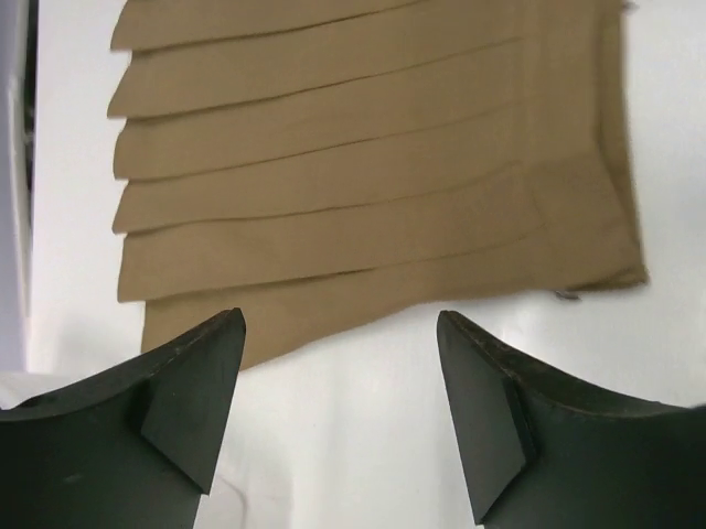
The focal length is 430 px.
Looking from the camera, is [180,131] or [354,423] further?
[180,131]

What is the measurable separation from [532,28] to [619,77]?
5.8 cm

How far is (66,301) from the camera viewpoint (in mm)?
462

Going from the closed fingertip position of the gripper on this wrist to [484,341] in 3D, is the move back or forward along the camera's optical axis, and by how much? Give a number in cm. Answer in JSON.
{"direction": "back", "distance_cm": 4.0}

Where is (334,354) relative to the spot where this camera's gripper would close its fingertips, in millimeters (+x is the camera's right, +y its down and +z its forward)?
(-10, 45, 167)

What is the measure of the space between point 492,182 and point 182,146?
0.263 meters

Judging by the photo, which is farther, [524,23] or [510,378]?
[524,23]

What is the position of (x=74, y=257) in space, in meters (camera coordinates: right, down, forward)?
(-0.299, -0.014, 0.454)

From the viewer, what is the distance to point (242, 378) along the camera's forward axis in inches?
13.95

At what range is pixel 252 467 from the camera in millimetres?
352

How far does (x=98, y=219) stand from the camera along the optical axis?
43.4 cm

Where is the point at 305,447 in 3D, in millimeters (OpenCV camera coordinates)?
(-39, 136, 329)

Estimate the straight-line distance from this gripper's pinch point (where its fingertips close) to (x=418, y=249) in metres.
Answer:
0.146

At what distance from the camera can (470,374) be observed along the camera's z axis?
0.110 meters

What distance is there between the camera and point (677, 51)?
0.737 ft

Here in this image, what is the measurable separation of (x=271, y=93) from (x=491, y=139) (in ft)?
0.560

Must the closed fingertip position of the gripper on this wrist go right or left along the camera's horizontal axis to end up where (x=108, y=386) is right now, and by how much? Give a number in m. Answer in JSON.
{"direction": "left", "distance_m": 0.042}

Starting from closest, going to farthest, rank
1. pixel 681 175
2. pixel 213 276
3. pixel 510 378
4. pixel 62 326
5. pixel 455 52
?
1. pixel 510 378
2. pixel 681 175
3. pixel 455 52
4. pixel 213 276
5. pixel 62 326

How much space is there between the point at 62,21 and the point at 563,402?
594 millimetres

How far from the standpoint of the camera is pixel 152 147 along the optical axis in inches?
15.32

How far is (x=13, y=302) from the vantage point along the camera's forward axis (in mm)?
513

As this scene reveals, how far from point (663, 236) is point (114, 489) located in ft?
0.867

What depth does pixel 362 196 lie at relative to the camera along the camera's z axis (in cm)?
30.3

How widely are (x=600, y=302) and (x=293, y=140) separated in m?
0.233

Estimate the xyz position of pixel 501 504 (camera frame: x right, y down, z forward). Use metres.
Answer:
(0.030, 0.048, 0.088)

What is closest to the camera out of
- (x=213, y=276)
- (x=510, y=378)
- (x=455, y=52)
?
(x=510, y=378)

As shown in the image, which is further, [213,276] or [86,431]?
[213,276]
